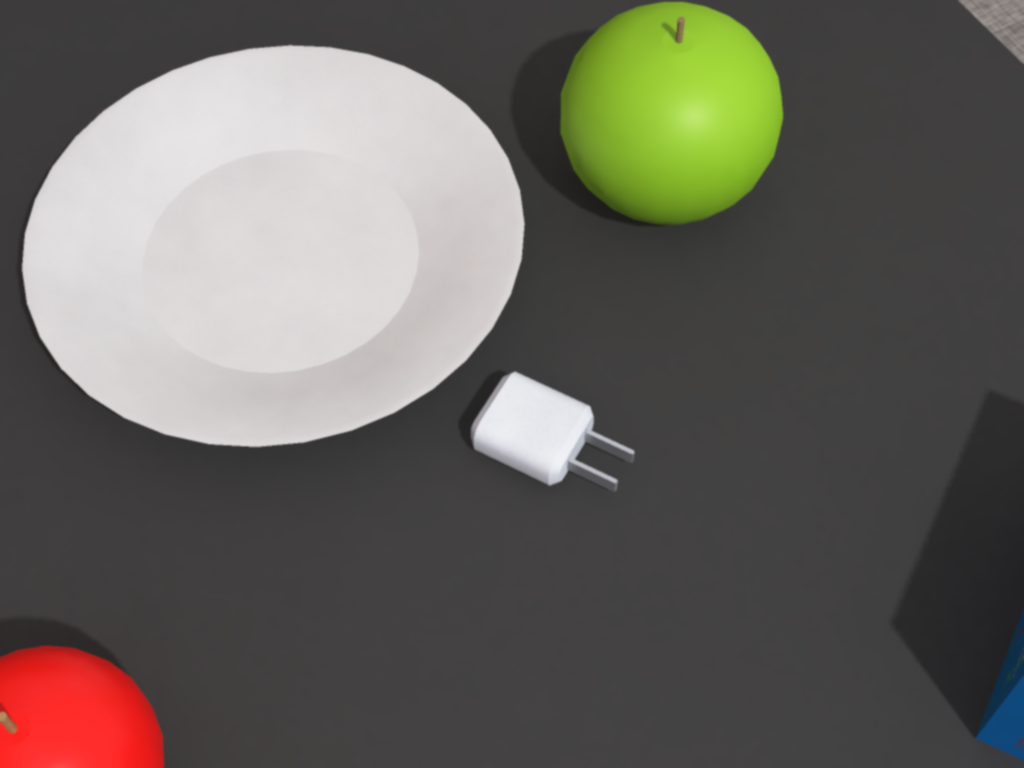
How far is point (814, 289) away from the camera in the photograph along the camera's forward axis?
1.851ft

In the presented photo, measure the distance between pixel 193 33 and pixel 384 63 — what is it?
9.4 centimetres

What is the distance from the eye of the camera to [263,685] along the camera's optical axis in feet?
1.593

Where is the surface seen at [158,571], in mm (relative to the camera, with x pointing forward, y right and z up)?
(507, -118, -63)

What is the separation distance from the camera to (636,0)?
64.4cm

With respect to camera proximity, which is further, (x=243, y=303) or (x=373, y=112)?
(x=373, y=112)

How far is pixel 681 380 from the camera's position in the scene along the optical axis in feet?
1.785

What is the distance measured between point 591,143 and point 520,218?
0.131ft

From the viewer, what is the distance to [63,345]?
0.531 metres

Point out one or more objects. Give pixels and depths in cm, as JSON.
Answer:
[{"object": "plate", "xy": [273, 246], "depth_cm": 57.2}]

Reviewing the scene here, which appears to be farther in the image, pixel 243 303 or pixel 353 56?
pixel 353 56

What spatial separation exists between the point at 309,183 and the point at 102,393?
123 millimetres

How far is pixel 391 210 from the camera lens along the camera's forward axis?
1.905ft

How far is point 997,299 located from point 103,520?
0.331m

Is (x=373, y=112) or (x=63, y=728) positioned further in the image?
(x=373, y=112)

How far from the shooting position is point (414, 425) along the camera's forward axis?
1.756 feet

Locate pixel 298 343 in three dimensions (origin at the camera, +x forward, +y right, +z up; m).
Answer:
(0.549, -0.077, 0.015)

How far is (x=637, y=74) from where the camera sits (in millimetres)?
525
